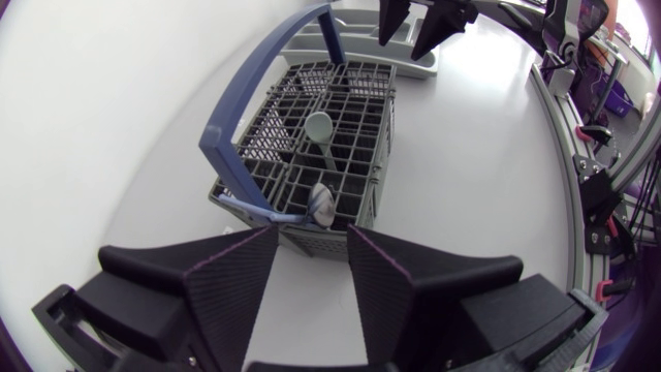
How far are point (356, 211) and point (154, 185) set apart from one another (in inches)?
18.36

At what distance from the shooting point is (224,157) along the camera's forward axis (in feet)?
0.396

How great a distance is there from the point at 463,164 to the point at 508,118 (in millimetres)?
159

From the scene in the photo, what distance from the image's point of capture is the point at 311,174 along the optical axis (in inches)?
7.77

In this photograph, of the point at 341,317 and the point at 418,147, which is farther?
the point at 418,147

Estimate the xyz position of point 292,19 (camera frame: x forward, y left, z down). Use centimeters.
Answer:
(16.6, 2.3, -12.5)

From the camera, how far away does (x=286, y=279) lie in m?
0.264

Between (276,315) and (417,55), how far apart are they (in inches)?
14.18

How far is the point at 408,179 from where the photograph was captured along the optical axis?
302mm

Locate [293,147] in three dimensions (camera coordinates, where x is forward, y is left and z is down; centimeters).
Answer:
(21.7, 2.5, -2.0)

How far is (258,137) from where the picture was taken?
0.782 ft

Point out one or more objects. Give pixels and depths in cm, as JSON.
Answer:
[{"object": "pale green spoon", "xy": [318, 126], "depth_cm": 20.2}, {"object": "metal spoon", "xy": [321, 202], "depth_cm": 15.6}]

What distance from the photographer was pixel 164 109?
530mm

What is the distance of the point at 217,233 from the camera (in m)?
0.323

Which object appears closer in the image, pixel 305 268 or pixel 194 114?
pixel 305 268

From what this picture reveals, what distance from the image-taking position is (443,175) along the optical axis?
292 millimetres

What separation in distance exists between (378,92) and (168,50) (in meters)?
0.595

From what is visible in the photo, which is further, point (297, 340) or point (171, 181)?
point (171, 181)
